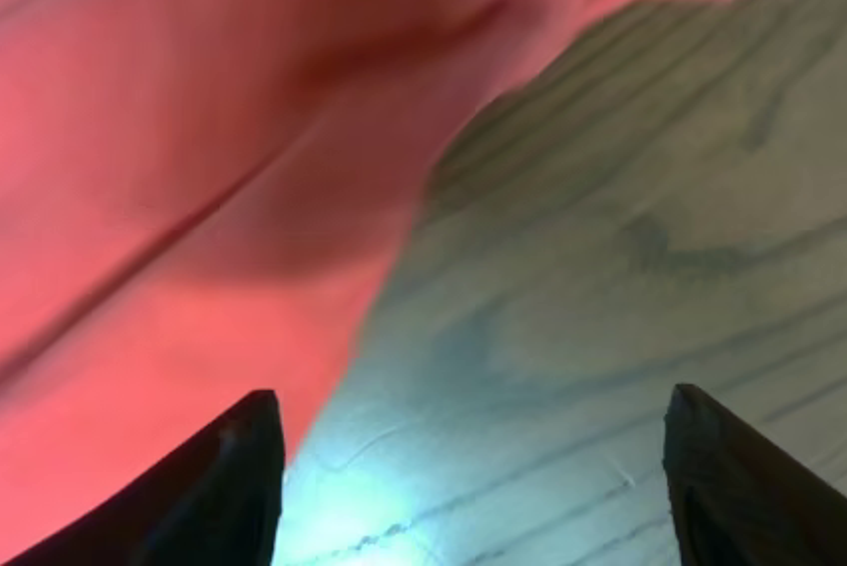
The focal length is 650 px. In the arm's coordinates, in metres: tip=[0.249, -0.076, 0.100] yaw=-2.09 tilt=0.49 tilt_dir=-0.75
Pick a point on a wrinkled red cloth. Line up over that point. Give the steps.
Wrinkled red cloth: pixel (180, 39)
Spot straight below the gripper: (427, 330)
Error right in the picture ≈ -0.076 m
Error up in the picture ≈ 0.089 m
Picture right, in the arm's axes = (cos(yaw), sin(yaw)) = (cos(-2.09), sin(-2.09)) = (-0.496, -0.868)
Picture up, in the arm's axes = (-sin(yaw), cos(yaw)) = (0.868, -0.496)
Move = error right × picture right + error up × picture up = -0.076 × (-0.496, -0.868) + 0.089 × (0.868, -0.496) = (0.115, 0.022) m
Goal = tip + move = (0.249, -0.076) + (0.115, 0.022) = (0.364, -0.054) m
Length of the move = √(0.115² + 0.022²) = 0.117 m
Lined up to begin with (within 0.02 m)? 0.117 ≥ 0.02, so no
